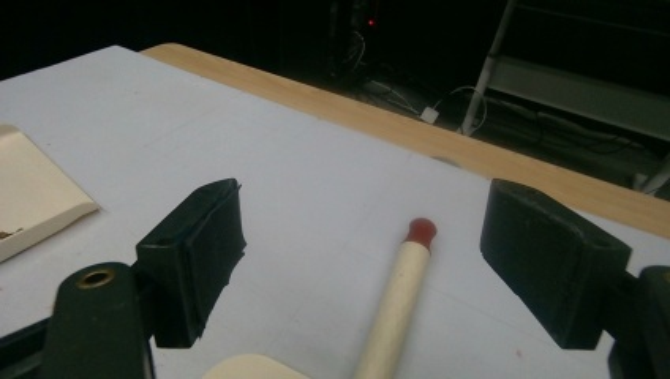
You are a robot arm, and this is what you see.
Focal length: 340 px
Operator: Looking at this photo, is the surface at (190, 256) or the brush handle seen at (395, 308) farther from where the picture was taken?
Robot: The brush handle seen at (395, 308).
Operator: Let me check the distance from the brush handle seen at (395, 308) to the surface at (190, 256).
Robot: Approx. 0.179 meters.
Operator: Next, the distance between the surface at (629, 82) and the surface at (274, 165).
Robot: Approx. 1.462 meters.
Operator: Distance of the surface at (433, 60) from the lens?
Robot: Approx. 1.627 meters.
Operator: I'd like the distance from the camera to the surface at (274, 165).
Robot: Approx. 0.344 meters.
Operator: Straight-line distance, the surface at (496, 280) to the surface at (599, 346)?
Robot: Approx. 0.070 meters.
